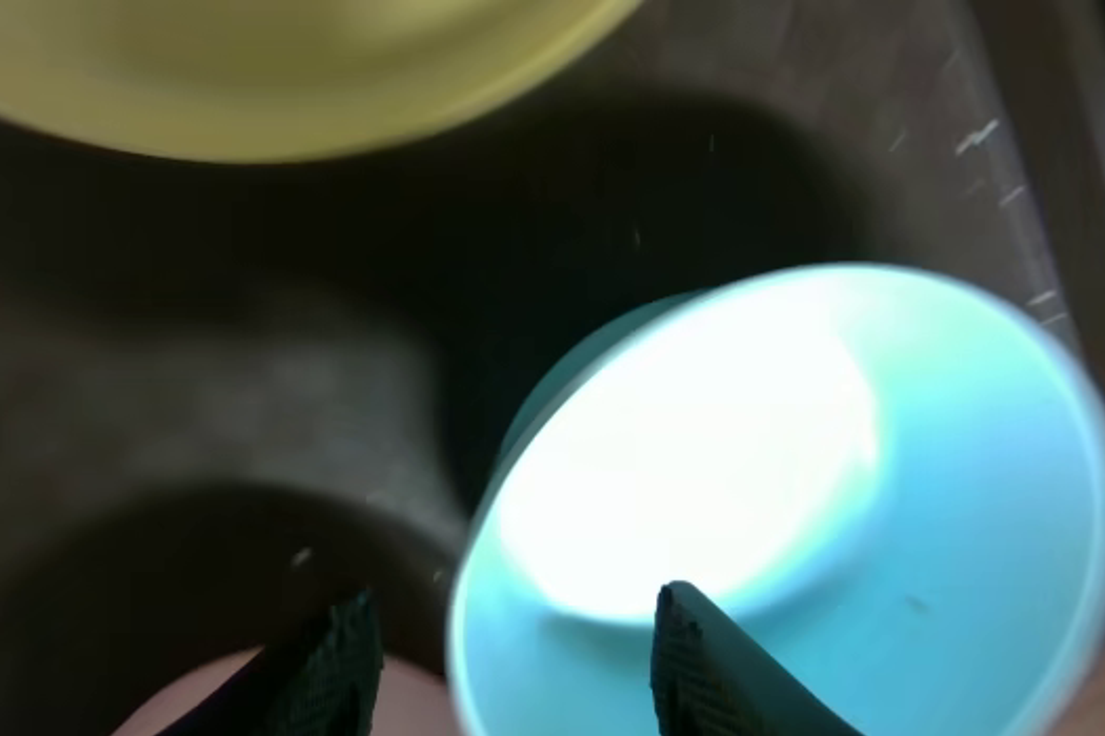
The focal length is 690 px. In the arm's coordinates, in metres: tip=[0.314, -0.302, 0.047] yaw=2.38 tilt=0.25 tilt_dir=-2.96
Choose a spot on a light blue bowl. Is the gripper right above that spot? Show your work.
Light blue bowl: pixel (817, 484)
Spot straight below the gripper: (464, 477)
Error right in the image ≈ 0.078 m
Error up in the image ≈ -0.003 m
Image right, in the arm's axes = (cos(yaw), sin(yaw)) = (cos(2.38), sin(2.38)) = (-0.724, 0.690)
Image up, in the arm's axes = (-sin(yaw), cos(yaw)) = (-0.690, -0.724)
Move = error right · image right + error up · image up = 0.078 · (-0.724, 0.690) + (-0.003) · (-0.690, -0.724) = (-0.054, 0.056) m
Goal = tip + move = (0.314, -0.302) + (-0.054, 0.056) = (0.260, -0.246) m
Distance to move = √((-0.054)² + 0.056²) = 0.078 m
Lined up (within 0.02 m)? 0.078 ≥ 0.02, so no
